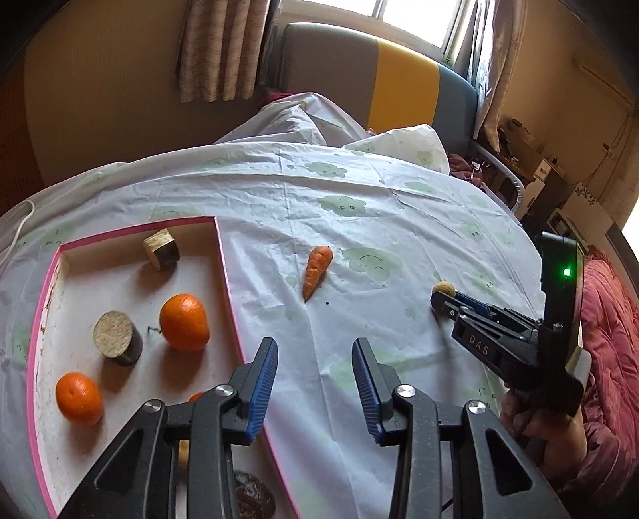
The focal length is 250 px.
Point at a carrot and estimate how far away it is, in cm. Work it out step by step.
Pixel: (317, 271)
Edges: (302, 294), (326, 245)
Size in pixels = √((326 - 302)² + (294 - 245)²) = 55 px
True size ≈ 5.1 cm
Depth = focal length × true size / size in pixels = 250 × 5.1 / 55 = 23.2 cm
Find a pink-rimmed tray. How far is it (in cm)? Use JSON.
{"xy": [203, 274], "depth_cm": 20.2}
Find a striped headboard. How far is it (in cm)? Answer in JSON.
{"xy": [399, 79], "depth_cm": 76.7}
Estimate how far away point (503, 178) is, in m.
1.09
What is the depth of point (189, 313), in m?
0.14
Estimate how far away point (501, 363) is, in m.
0.12
